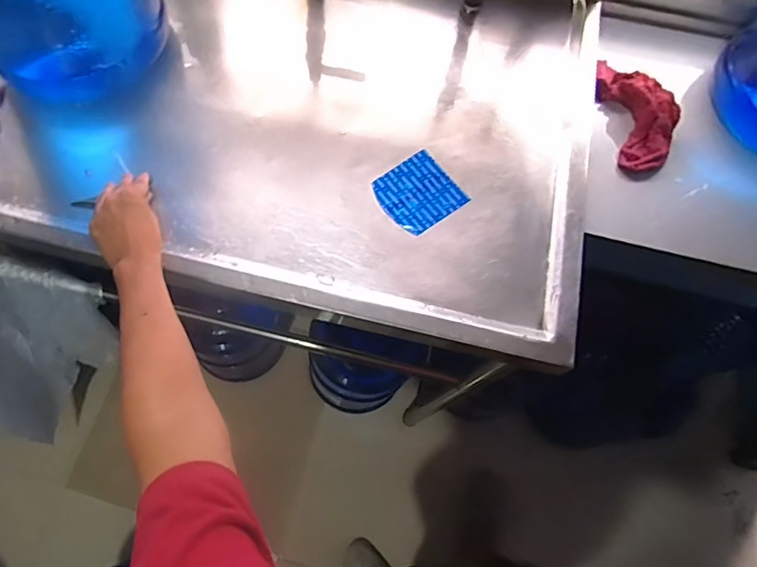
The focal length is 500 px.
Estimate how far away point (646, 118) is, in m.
0.70
